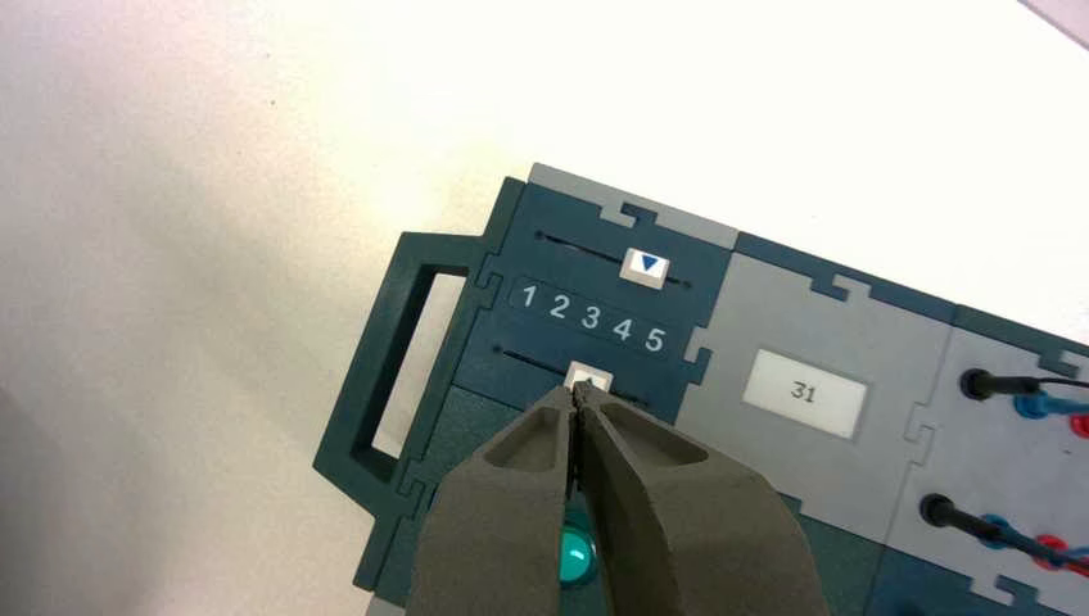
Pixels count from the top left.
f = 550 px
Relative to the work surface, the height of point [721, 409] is eighty-five millimetres.
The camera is three hundred thirty millimetres above the work surface.
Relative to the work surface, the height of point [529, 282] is eighty-six millimetres.
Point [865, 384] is eighty-five millimetres above the work surface.
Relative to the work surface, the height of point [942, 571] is eighty-five millimetres.
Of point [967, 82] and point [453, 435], point [453, 435] is higher.
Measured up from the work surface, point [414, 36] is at zero millimetres.
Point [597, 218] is eighty-six millimetres above the work surface.
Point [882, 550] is eighty-five millimetres above the work surface.
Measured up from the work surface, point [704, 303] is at eighty-five millimetres.
